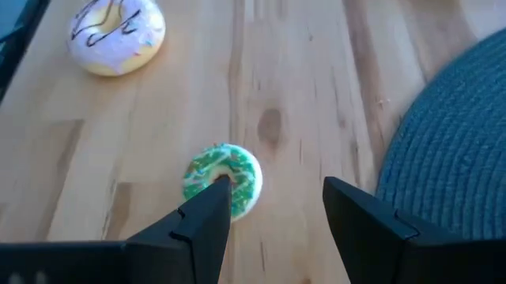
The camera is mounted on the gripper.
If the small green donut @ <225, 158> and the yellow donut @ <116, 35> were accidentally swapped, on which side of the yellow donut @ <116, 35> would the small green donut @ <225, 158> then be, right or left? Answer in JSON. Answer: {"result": "left"}
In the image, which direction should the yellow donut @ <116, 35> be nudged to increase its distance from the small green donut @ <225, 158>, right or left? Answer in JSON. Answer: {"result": "left"}
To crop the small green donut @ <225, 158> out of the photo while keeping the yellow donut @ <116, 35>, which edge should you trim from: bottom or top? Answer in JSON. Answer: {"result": "bottom"}
